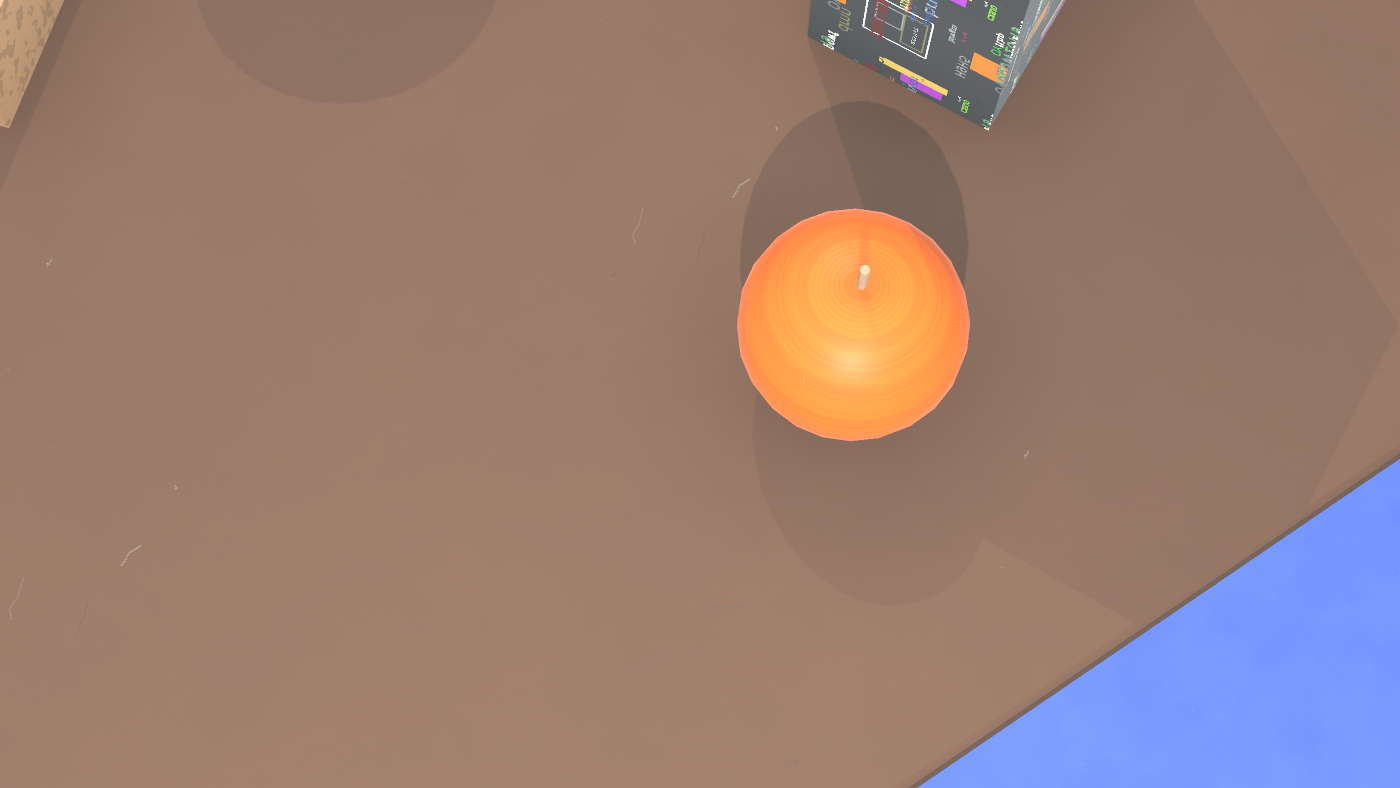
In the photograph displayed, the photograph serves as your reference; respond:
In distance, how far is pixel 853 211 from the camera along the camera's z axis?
51.9cm

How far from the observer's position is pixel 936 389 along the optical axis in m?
0.512

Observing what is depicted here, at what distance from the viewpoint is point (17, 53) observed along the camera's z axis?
1.863ft

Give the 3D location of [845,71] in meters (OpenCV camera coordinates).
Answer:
(0.042, -0.094, 0.583)

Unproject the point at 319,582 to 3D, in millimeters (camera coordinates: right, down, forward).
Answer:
(-101, 50, 533)

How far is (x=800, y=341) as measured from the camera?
502mm

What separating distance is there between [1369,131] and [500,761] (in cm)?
30.5

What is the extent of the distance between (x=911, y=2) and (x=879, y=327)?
0.098 m

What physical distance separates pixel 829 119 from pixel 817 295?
0.095 meters

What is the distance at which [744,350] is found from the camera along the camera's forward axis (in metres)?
0.520

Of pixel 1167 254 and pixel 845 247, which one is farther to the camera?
pixel 1167 254

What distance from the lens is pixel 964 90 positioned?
564 mm

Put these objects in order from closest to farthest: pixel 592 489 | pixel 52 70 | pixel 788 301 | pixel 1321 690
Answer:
1. pixel 788 301
2. pixel 592 489
3. pixel 52 70
4. pixel 1321 690

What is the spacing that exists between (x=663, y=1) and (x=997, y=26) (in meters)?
0.112

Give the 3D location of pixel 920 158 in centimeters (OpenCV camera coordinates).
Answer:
(6.3, -6.8, 57.4)

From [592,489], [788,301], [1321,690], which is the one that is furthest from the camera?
[1321,690]

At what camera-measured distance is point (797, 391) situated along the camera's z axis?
50.8 cm

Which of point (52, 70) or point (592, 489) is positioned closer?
point (592, 489)

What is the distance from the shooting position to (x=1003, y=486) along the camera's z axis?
54.3 cm

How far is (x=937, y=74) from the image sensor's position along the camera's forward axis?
564mm

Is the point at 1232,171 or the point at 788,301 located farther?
the point at 1232,171

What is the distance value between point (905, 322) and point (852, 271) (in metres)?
0.018

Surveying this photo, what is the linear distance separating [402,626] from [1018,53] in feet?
0.745
